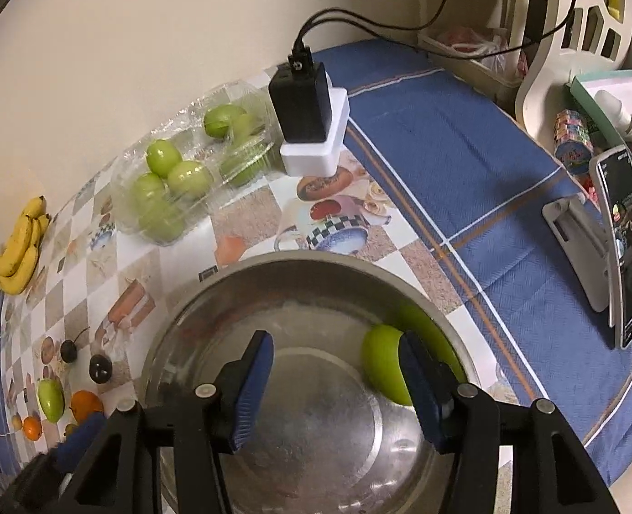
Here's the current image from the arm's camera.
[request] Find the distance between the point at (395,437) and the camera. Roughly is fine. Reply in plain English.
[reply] The z-distance from the camera to the point at (395,437) is 6 inches.
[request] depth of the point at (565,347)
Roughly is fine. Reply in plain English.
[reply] Measured from the camera, the point at (565,347) is 6 inches away.
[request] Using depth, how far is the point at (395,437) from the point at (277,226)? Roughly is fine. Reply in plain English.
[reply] The estimated distance from the point at (277,226) to the point at (395,437) is 7 inches.
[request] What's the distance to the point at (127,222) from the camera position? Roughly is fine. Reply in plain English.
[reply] The camera depth at the point at (127,222) is 9 inches.
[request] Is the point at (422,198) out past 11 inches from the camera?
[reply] No
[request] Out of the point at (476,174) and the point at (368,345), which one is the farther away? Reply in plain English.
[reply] Of the point at (476,174) and the point at (368,345), the one farther from the camera is the point at (476,174).
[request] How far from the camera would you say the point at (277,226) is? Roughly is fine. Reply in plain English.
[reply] The camera is separated from the point at (277,226) by 9 inches.
